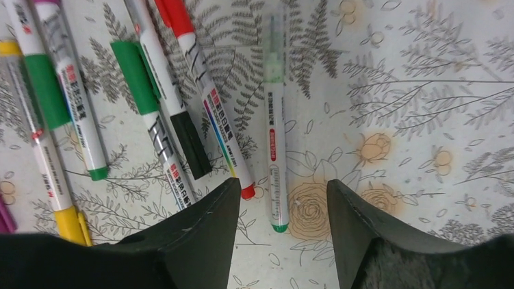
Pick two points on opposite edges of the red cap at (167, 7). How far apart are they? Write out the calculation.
Physical span ≈ 1.3 cm
Edges: (159, 11), (183, 1)
Span in the image = √((183 − 159)² + (11 − 1)²) = 26 px
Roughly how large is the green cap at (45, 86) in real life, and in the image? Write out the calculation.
Physical span ≈ 4.0 cm
Edges: (35, 54), (59, 126)
Span in the image = √((59 − 35)² + (126 − 54)²) = 76 px
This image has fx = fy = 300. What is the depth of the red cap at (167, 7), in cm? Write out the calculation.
Distance = focal length × physical span / span in the image = 300 × 1.3 / 26 = 15.0 cm
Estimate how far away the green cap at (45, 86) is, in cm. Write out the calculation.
Distance = focal length × physical span / span in the image = 300 × 4.0 / 76 = 15.8 cm
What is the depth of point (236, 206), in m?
0.141
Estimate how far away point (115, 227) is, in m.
0.195
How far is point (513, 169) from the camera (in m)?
0.188
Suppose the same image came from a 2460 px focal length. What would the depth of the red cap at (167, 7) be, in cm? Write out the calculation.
Distance = focal length × physical span / span in the image = 2460 × 1.3 / 26 = 123.0 cm
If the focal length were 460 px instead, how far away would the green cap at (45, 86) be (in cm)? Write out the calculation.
Distance = focal length × physical span / span in the image = 460 × 4.0 / 76 = 24.2 cm
